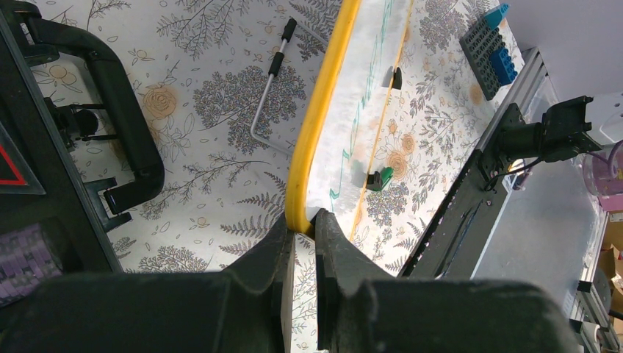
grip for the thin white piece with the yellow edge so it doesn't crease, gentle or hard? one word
Gentle
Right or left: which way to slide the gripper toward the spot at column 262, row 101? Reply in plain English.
Should be left.
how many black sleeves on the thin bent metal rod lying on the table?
two black sleeves
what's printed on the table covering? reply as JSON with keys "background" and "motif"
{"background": "white", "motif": "leaves, ferns and flowers"}
